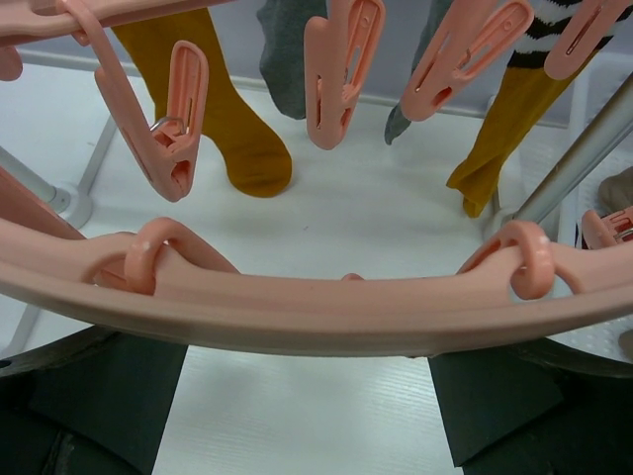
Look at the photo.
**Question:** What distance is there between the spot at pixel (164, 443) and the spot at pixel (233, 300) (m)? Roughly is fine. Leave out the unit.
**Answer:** 0.39

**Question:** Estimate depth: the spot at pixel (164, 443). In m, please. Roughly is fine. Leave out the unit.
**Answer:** 0.37

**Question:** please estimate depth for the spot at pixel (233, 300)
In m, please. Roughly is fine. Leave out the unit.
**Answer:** 0.06

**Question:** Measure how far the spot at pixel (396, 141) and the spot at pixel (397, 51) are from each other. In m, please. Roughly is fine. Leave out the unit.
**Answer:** 0.10

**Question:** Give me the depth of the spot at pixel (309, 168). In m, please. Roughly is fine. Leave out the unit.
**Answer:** 0.49

